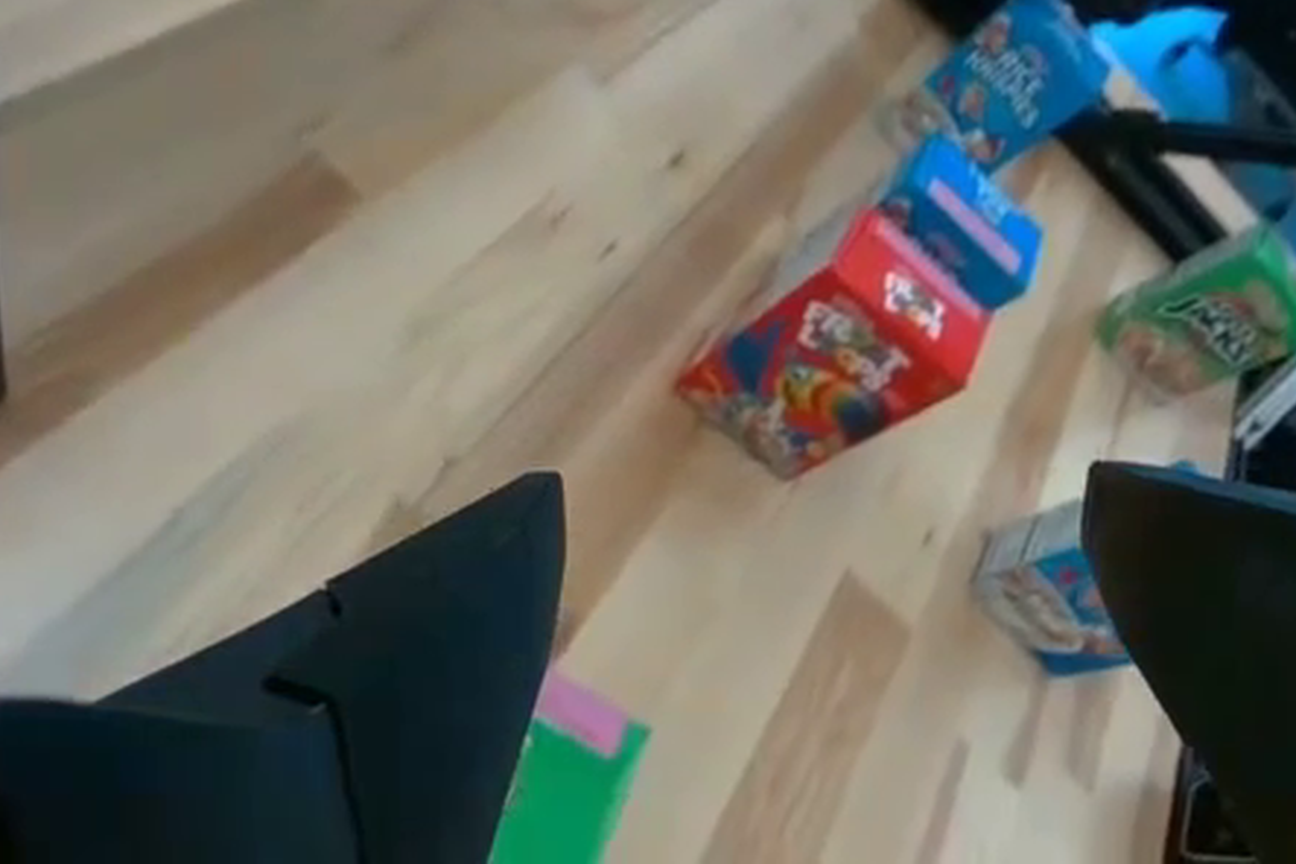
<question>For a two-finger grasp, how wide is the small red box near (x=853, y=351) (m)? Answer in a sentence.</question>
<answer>The real-world width of the small red box near (x=853, y=351) is close to 0.076 m.</answer>
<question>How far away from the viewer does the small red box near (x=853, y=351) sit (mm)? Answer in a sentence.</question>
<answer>The small red box near (x=853, y=351) sits 373 mm from the camera.</answer>
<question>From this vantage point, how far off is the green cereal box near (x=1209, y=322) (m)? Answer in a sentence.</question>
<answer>From where the picture was taken, the green cereal box near (x=1209, y=322) is about 0.621 m away.</answer>
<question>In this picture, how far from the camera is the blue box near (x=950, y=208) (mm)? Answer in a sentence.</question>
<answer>Looking through the camera, the blue box near (x=950, y=208) is about 407 mm away.</answer>
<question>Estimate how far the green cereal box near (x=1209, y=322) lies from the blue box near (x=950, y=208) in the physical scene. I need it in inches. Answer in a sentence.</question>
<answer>Measured point to point, the blue box near (x=950, y=208) and the green cereal box near (x=1209, y=322) are 12.2 in apart.</answer>
